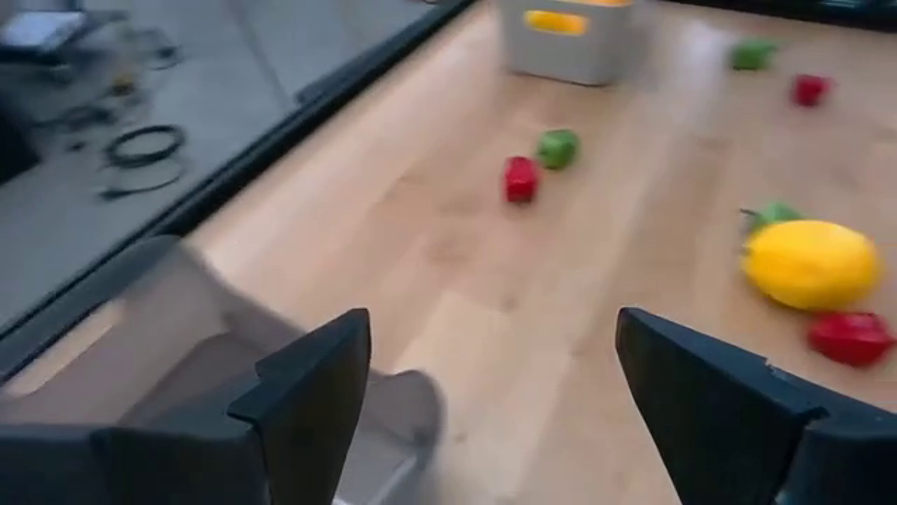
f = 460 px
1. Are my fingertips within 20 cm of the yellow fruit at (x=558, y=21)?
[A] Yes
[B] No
[B] No
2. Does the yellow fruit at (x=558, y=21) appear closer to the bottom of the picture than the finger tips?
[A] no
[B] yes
[A] no
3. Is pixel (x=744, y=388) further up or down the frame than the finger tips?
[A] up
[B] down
[B] down
